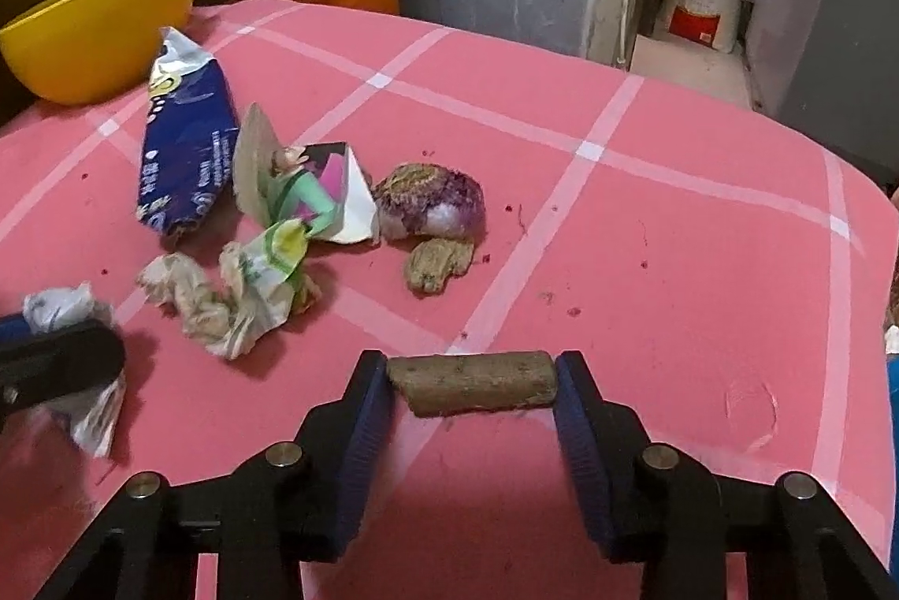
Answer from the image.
**Question:** If the red-white sack slid sideways at a constant speed, which way, left or right, would get it out of the photo later?
[A] right [B] left
**Answer:** B

**Question:** If this image were projected onto a see-through screen, is the red-white sack on the left or right for viewers behind the screen?
[A] right [B] left
**Answer:** B

